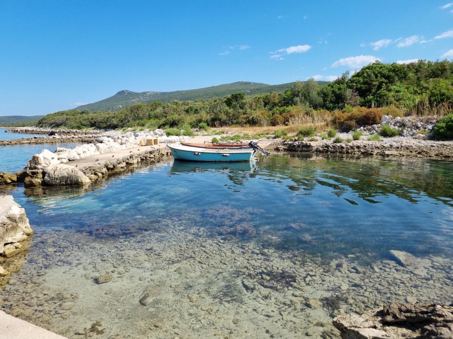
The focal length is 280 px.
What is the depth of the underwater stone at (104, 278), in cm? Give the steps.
Edges: (94, 281), (112, 275)
Actual size ≈ 31.4 cm
Size in pixels = √((112 - 94)² + (281 - 275)²) = 19 px
Depth = focal length · actual size / size in pixels = 280 · 31.4 / 19 = 462.7 cm
